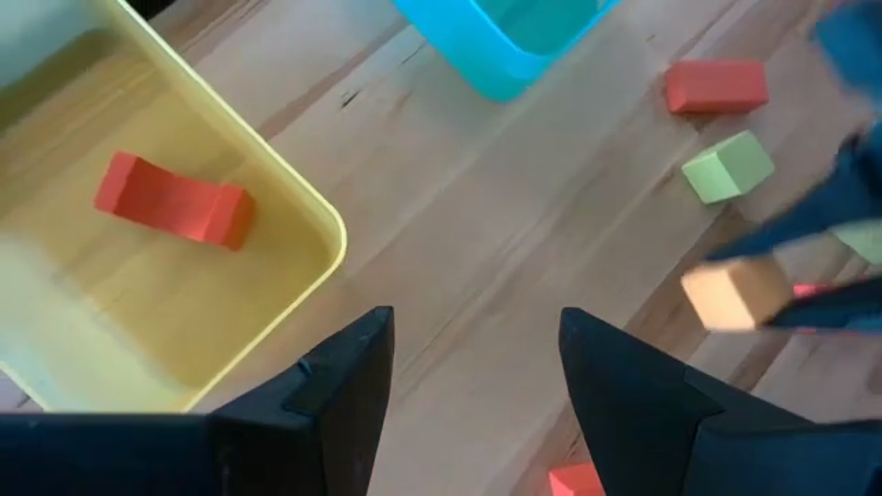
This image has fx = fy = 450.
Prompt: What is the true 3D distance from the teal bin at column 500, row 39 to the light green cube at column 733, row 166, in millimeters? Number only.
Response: 161

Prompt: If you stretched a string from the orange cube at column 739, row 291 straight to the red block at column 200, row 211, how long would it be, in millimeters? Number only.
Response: 268

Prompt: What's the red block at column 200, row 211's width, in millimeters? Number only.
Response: 28

